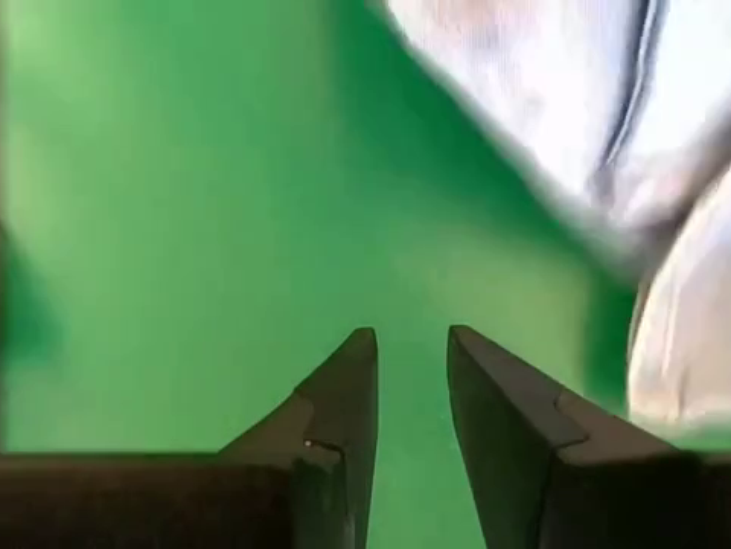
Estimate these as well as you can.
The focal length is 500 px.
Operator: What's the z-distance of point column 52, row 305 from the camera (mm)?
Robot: 309 millimeters
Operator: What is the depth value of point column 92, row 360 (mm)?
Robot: 299 millimeters
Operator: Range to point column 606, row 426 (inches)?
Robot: 2.5 inches
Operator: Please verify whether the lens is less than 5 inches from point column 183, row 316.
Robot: No
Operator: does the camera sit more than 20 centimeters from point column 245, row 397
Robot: Yes
